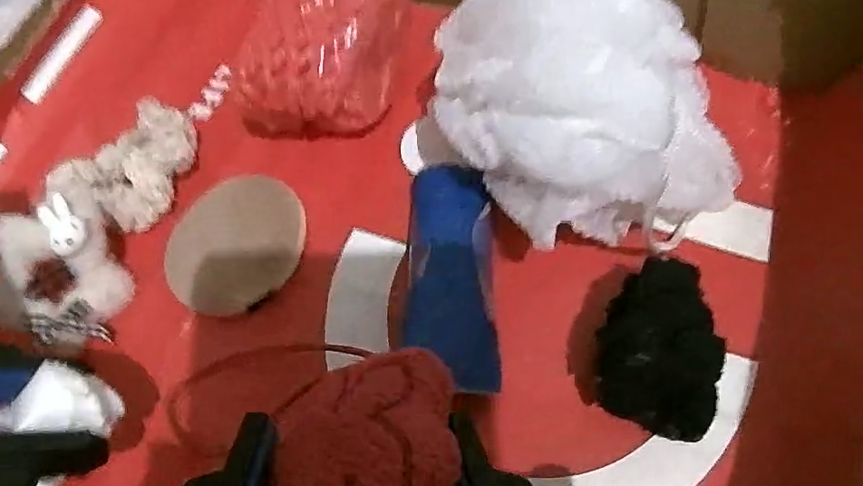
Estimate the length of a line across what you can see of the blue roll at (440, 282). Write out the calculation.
Physical size ~ 2.4 cm
Endpoints: (407, 284), (491, 279)
Apparent size = sqrt((491 - 407)**2 + (284 - 279)**2) = 84 px
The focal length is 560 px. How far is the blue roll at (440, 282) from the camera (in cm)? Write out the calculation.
Distance = focal length * physical size / apparent size = 560 * 2.4 / 84 = 16.0 cm
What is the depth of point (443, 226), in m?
0.163
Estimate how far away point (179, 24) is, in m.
0.257
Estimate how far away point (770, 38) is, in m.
0.147
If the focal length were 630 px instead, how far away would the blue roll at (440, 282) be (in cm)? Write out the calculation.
Distance = focal length * physical size / apparent size = 630 * 2.4 / 84 = 18.0 cm
